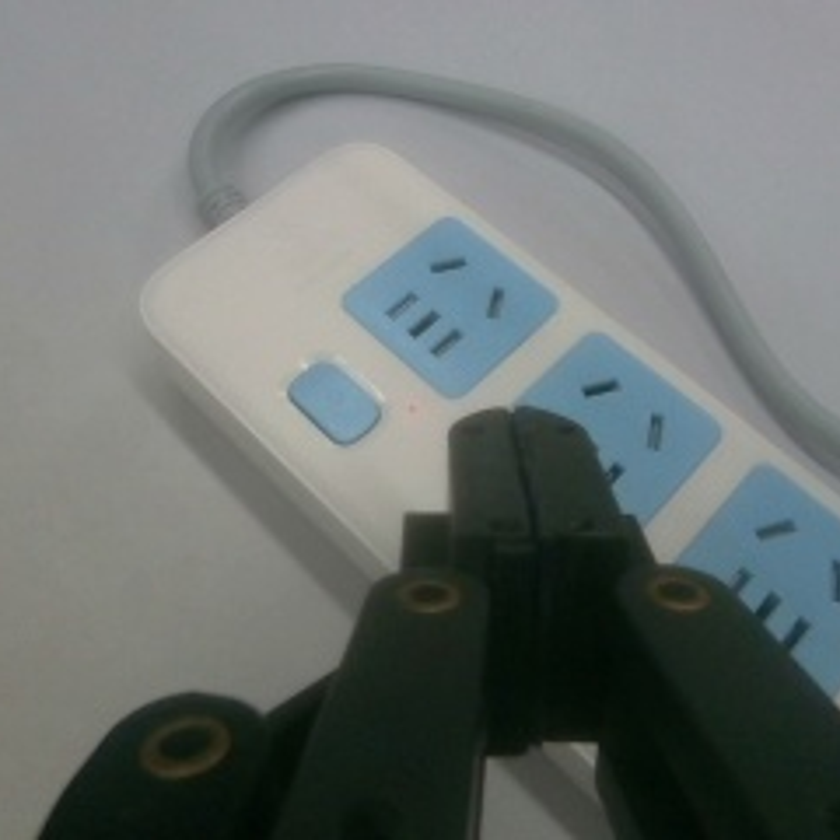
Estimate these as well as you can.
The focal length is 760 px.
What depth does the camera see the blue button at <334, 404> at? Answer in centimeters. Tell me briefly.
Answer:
The depth of the blue button at <334, 404> is 14.7 centimeters.
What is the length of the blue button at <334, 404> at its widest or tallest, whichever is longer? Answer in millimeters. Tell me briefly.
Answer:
Measured along its longest side, the blue button at <334, 404> is about 19 millimeters.
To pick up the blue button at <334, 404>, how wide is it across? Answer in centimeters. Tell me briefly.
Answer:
The estimated width of the blue button at <334, 404> is 1.2 centimeters.
